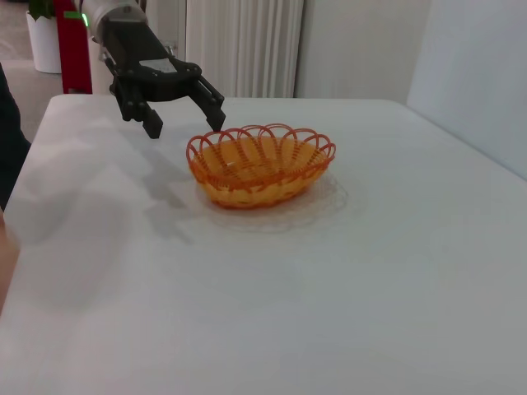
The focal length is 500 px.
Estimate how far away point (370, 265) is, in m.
0.44
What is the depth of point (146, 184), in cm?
54.0
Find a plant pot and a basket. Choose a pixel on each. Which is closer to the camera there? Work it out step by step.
Plant pot: pixel (43, 30), depth: about 334.8 cm
Basket: pixel (253, 166), depth: about 58.7 cm
Depths: 58.7 < 334.8
Answer: basket
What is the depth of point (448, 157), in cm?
69.7
